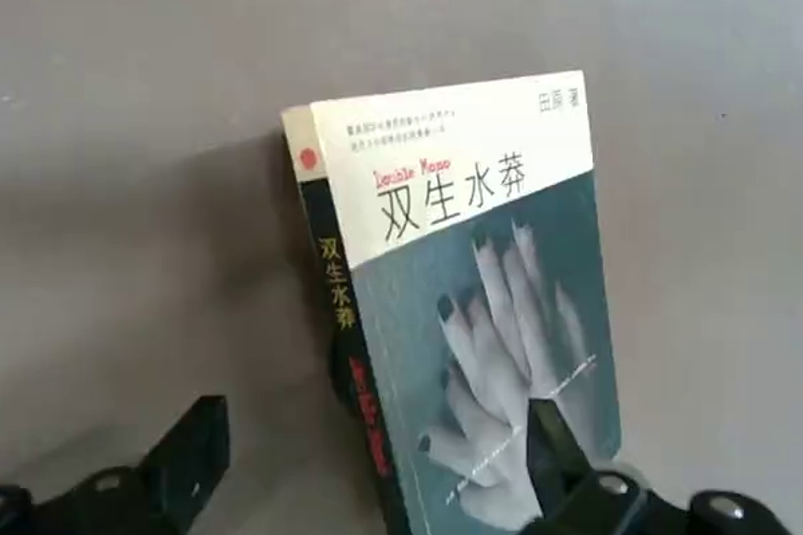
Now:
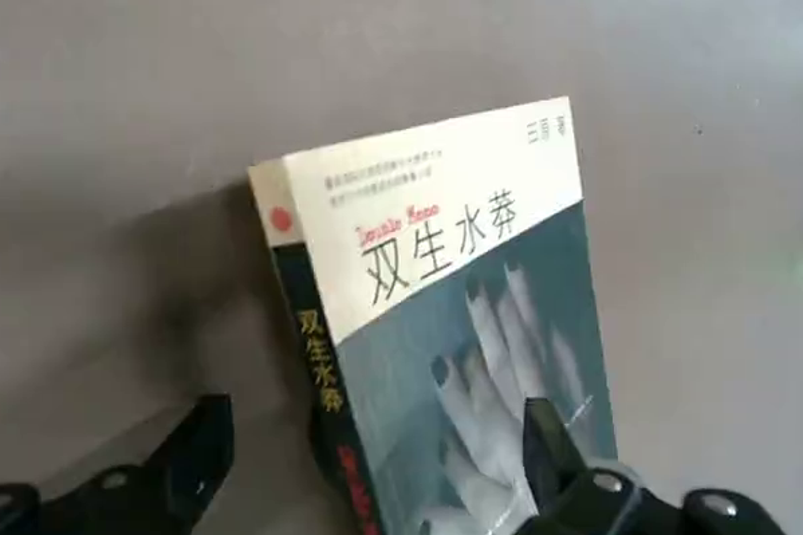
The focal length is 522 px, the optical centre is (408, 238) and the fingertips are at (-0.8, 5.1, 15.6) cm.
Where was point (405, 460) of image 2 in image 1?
[409, 379]
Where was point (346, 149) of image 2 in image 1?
[367, 102]
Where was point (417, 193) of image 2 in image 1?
[430, 147]
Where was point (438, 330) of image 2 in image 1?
[445, 271]
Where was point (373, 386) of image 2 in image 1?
[382, 309]
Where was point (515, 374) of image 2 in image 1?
[517, 322]
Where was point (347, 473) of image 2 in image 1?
[357, 385]
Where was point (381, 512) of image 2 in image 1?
[386, 423]
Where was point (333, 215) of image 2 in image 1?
[353, 158]
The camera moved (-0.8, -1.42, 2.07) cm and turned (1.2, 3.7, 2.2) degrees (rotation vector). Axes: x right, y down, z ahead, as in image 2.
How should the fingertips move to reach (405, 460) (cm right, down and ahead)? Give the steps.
Match in image 1: (409, 379)
Lens distortion: small
Corrected for the turn = (409, 379) rotated by (-1.2, -3.7, -2.2) degrees = (381, 392)
Disparity in y = 392 - 460 = -68 px
Pixels from centre = 392 - 238 = 154 px
Depth = (focal length × move down - pixels from centre × move ahead) / disparity = (522 × (-1.42) - 154 × 2.07) / (-68) = (-741.24 - 318.78) / (-68) = -1060.02 / (-68) = 15.6 cm
Right of the camera = (x - centre x) × depth / focal length = (405 - 408) × 15.6 / 522 = -0.1 cm
Down from the camera = (y - centre y) × depth / focal length = (460 - 238) × 15.6 / 522 = 6.6 cm
From the fingertips = (right, down, depth) - fingertips = (-0.1, 6.6, 15.6) - (-0.8, 5.1, 15.6) = (0.7, 1.5, 0.0) cm
Between the fingers? maybe
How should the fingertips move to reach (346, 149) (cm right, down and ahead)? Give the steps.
Match in image 1: (367, 102)
Lens distortion: small
Corrected for the turn = (367, 102) rotated by (-1.2, -3.7, -2.2) degrees = (328, 115)
Disparity in y = 115 - 149 = -34 px
Pixels from centre = 115 - 238 = -123 px
Depth = (focal length × move down - pixels from centre × move ahead) / disparity = (522 × (-1.42) - (-123) × 2.07) / (-34) = (-741.24 - (-254.61)) / (-34) = -486.63 / (-34) = 14.3 cm
Right of the camera = (x - centre x) × depth / focal length = (346 - 408) × 14.3 / 522 = -1.7 cm
Down from the camera = (y - centre y) × depth / focal length = (149 - 238) × 14.3 / 522 = -2.4 cm
From the fingertips = (right, down, depth) - fingertips = (-1.7, -2.4, 14.3) - (-0.8, 5.1, 15.6) = (-0.9, -7.5, -1.3) cm
Between the fingers? no
